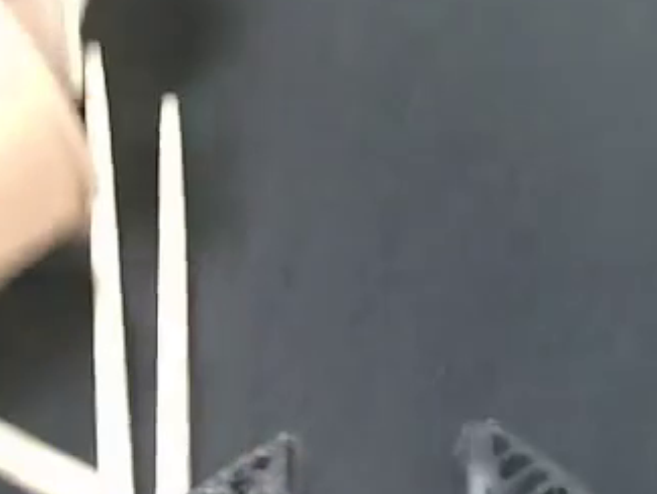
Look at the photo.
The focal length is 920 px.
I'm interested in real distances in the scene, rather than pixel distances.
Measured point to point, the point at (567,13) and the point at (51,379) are 17.0 cm apart.
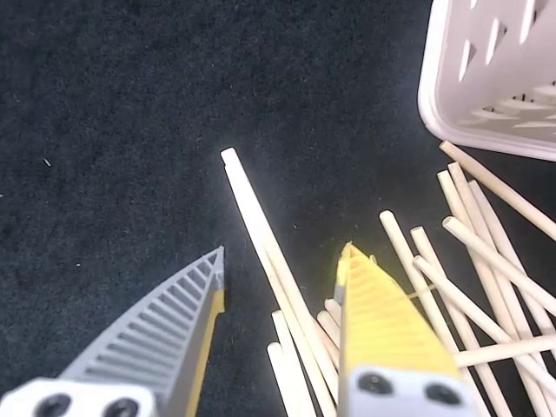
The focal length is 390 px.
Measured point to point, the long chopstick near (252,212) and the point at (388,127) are 6.9 cm apart.
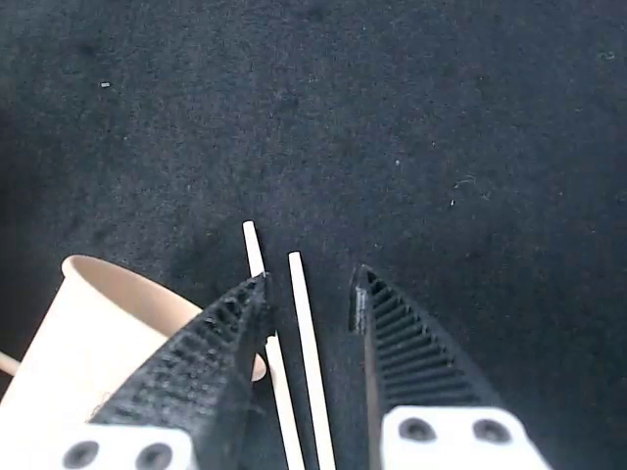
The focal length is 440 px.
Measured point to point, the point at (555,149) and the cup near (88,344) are 18.6 cm apart.
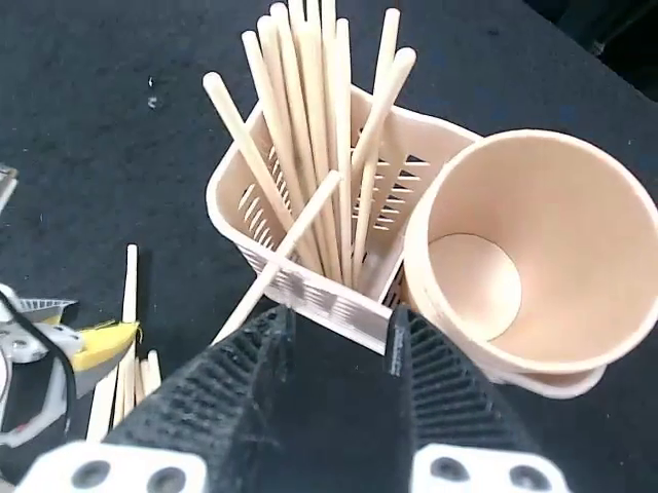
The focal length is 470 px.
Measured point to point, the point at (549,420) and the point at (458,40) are 27.2 cm apart.
